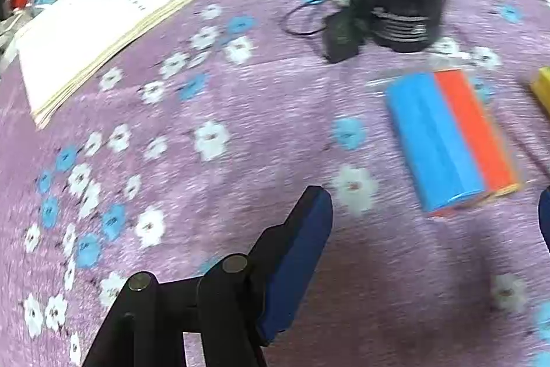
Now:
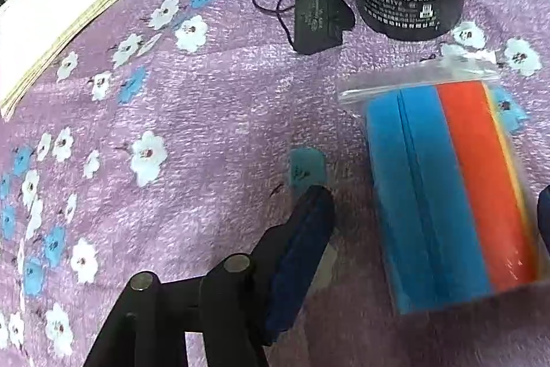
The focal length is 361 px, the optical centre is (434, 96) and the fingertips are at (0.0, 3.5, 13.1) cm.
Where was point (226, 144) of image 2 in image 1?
[281, 124]
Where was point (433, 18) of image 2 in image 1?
[423, 34]
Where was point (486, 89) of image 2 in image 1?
[466, 76]
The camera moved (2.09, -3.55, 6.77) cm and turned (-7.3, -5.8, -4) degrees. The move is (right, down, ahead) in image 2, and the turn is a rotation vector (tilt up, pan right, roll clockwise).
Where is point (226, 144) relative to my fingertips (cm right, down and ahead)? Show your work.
Match in image 1: (281, 124)
Lens distortion: too large to triangulate
Depth by eye ≈ 13.4 cm
Right of the camera ≈ -8.8 cm
Down from the camera ≈ 2.0 cm
From the fingertips = (right, down, depth) − fingertips = (-8.8, 2.0, 13.4) − (0.0, 3.5, 13.1) = (-8.8, -1.5, 0.3) cm
Is that point where the fingertips would close? no
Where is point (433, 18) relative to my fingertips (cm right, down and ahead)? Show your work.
Match in image 1: (423, 34)
Lens distortion: small
Corrected for the turn = (423, 34) rotated by (7.3, 5.8, 4) degrees = (466, -14)
Disparity in x = 466 − 433 = 33 px
Pixels from centre = 466 − 434 = 32 px
Depth = (focal length × move right − pixels from centre × move ahead) / disparity = (361 × 2.09 − 32 × 6.77) / 33 = (754.49 − 216.64) / 33 = 537.85 / 33 = 16.3 cm
Right of the camera = (x − centre x) × depth / focal length = (433 − 434) × 16.3 / 361 = 0.0 cm
Down from the camera = (y − centre y) × depth / focal length = (18 − 96) × 16.3 / 361 = -3.5 cm
From the fingertips = (right, down, depth) − fingertips = (0.0, -3.5, 16.3) − (0.0, 3.5, 13.1) = (0.0, -7.0, 3.2) cm
Is that point where the fingertips would close? no
